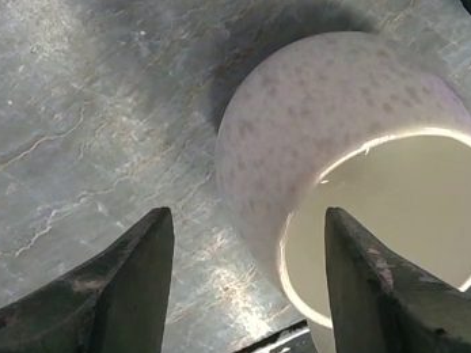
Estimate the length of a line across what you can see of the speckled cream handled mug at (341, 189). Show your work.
Actual size ≈ 7.7 cm
Opposite edges: (251, 249), (466, 107)
Size in the image = √((466 - 251)² + (249 - 107)²) = 258 px
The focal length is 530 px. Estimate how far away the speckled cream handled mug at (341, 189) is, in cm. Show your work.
Depth = focal length · actual size / size in the image = 530 · 7.7 / 258 = 15.8 cm
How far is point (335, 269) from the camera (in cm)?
12.7
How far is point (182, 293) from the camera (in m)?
0.268
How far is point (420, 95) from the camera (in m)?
0.151
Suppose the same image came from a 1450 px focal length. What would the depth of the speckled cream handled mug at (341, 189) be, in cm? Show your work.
Depth = focal length · actual size / size in the image = 1450 · 7.7 / 258 = 43.3 cm
